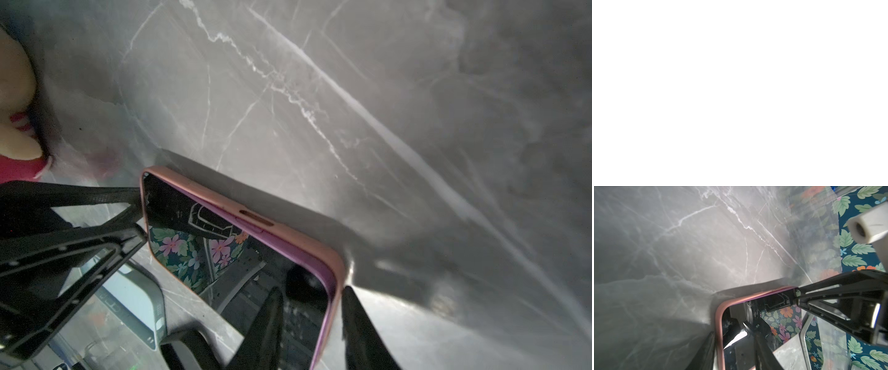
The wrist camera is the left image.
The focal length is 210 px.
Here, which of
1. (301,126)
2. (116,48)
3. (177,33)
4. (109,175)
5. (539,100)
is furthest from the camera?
(109,175)

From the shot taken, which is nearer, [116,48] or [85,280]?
[85,280]

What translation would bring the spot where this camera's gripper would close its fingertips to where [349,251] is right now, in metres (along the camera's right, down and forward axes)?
(0.020, -0.018, 0.005)

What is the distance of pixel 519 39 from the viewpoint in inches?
2.36

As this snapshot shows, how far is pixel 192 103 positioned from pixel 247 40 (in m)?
0.05

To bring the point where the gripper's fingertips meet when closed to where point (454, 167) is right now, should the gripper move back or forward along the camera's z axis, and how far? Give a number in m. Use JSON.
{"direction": "back", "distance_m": 0.020}

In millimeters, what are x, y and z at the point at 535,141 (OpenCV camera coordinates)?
(70, -11, 63)

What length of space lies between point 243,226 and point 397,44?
9.8cm

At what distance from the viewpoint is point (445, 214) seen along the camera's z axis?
78 mm

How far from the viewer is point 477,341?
8.3cm

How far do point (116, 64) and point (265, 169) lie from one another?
0.460ft

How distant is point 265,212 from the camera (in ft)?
0.38

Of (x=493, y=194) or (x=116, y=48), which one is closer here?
(x=493, y=194)

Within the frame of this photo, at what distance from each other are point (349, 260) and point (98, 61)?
22.2 cm

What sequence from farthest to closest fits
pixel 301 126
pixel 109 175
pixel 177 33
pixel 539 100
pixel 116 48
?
pixel 109 175, pixel 116 48, pixel 177 33, pixel 301 126, pixel 539 100

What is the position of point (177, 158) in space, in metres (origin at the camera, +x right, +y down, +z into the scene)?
(-0.089, -0.013, 0.140)

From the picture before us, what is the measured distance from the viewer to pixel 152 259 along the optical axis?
0.19m

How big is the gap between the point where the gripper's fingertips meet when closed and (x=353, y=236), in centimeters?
3.4

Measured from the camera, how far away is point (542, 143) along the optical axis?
0.06 metres

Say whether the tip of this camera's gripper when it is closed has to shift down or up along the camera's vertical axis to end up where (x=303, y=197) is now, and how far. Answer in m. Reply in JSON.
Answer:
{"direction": "up", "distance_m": 0.042}

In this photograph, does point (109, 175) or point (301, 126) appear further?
point (109, 175)

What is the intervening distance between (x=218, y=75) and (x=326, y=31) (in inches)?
2.44

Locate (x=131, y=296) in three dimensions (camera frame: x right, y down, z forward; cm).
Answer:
(-19.3, 12.0, 22.3)

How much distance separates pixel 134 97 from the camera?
0.480 feet

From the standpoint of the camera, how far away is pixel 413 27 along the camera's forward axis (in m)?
0.07

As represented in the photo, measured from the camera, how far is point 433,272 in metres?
0.09

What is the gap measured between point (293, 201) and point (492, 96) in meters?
0.09
